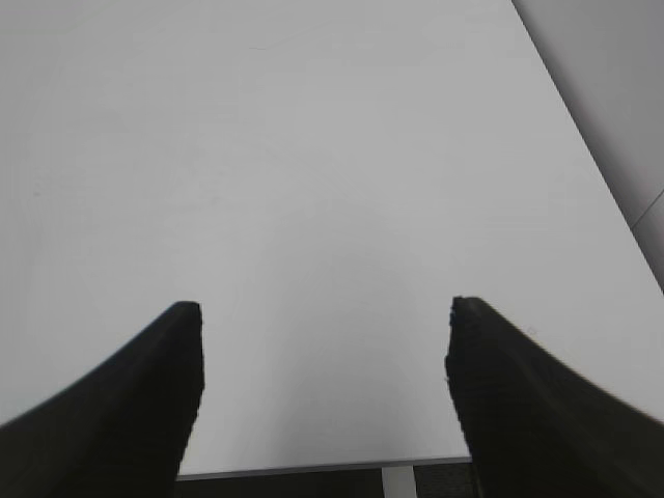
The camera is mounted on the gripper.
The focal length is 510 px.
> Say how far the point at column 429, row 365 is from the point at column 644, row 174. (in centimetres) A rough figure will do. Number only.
29
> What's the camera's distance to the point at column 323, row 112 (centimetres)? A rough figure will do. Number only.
51
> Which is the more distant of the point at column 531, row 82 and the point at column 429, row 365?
point at column 531, row 82
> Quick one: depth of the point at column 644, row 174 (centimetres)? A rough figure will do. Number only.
48
